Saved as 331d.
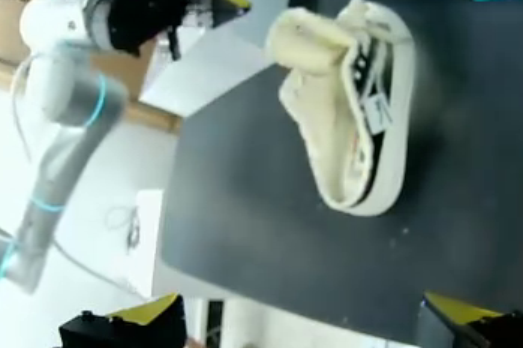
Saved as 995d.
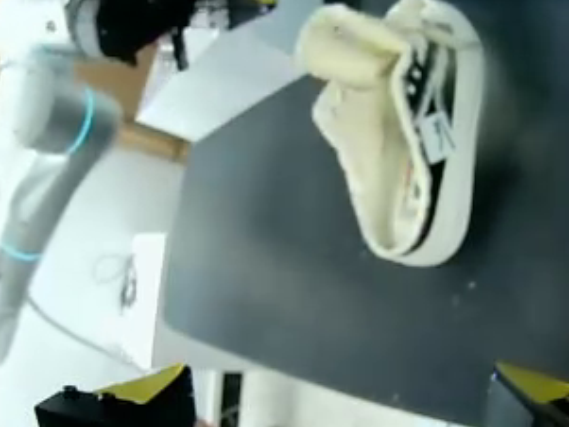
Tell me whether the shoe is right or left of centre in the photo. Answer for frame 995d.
right

